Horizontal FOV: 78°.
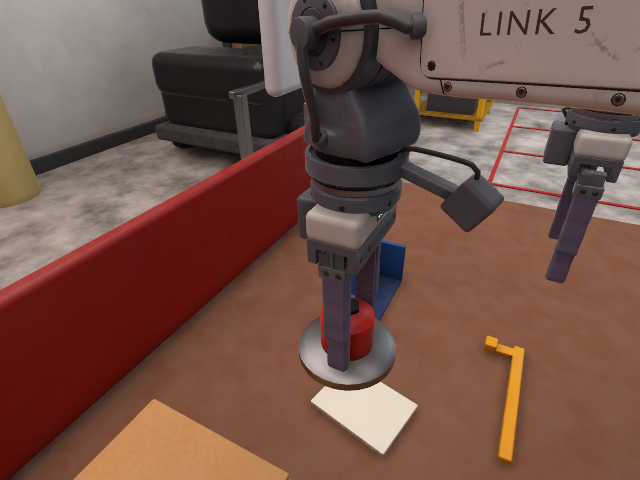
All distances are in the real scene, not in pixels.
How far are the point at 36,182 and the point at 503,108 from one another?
528.3 centimetres

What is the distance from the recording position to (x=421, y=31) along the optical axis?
0.172 metres

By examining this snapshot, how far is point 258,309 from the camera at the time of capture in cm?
72.8

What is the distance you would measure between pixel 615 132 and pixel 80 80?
4.535 metres

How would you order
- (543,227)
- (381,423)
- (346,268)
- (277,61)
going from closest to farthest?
(346,268) → (381,423) → (543,227) → (277,61)

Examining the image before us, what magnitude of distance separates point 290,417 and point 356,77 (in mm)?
472

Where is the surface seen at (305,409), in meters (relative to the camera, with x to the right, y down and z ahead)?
(-0.020, 0.236, 0.553)

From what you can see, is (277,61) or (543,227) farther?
(277,61)

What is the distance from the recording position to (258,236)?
2.750 feet

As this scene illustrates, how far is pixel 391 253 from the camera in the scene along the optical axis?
0.761 metres

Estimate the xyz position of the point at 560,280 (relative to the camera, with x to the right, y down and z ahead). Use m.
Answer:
(0.246, 0.041, 0.406)

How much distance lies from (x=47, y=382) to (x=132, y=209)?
2.741m

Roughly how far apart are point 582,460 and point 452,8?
558mm

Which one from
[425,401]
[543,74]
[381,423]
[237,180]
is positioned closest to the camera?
[543,74]

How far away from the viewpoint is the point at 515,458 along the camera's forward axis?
0.491 metres

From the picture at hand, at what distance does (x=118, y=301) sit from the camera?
555 millimetres

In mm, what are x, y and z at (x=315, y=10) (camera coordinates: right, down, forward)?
(-2, -116, 200)

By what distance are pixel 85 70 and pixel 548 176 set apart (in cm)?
435.6

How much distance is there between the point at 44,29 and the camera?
343.8 cm

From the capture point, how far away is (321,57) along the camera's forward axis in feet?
0.688

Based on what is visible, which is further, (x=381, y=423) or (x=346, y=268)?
(x=381, y=423)

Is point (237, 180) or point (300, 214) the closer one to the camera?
point (300, 214)

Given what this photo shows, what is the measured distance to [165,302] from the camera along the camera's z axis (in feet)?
2.094
